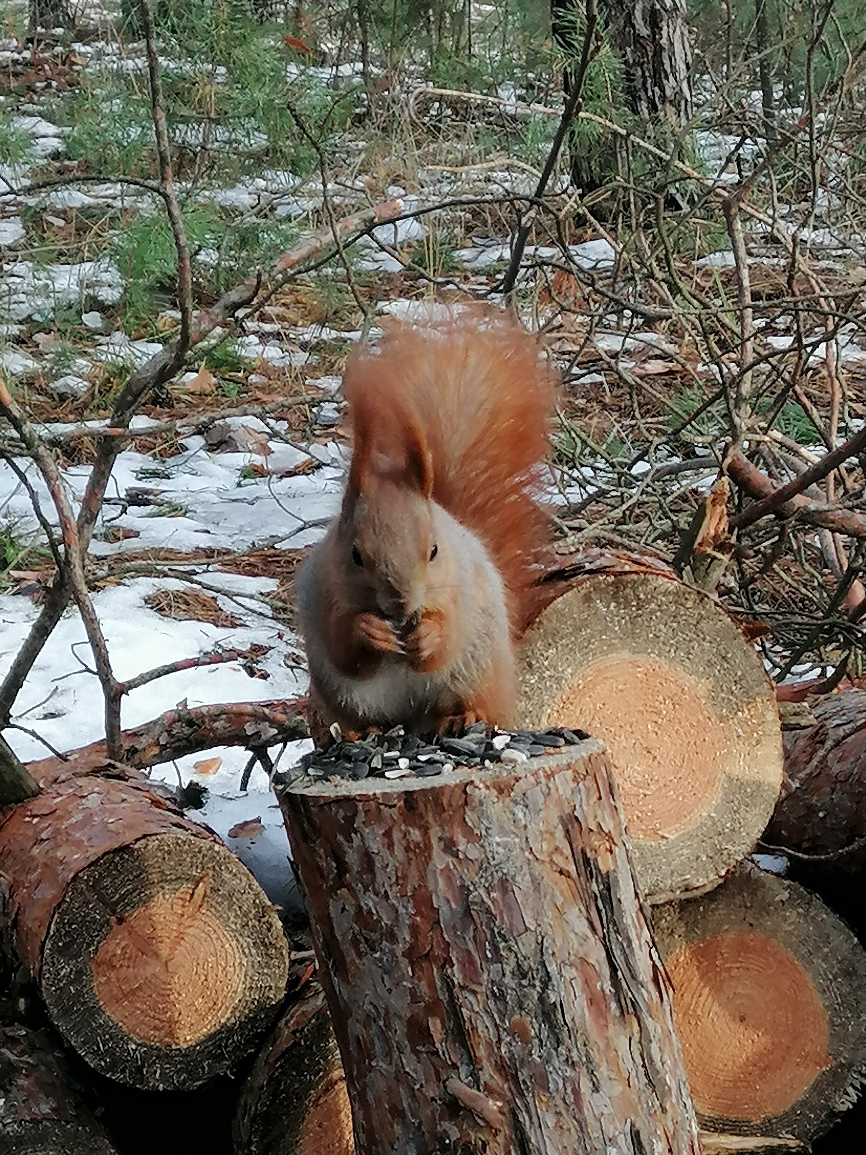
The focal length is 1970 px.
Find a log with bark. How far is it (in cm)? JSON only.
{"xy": [658, 712], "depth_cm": 113.8}
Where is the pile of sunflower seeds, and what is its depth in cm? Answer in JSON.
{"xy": [431, 752], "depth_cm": 99.2}
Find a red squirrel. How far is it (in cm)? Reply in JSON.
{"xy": [431, 531], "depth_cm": 99.0}
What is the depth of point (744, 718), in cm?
114.9
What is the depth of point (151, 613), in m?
1.664
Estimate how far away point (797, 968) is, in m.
1.194
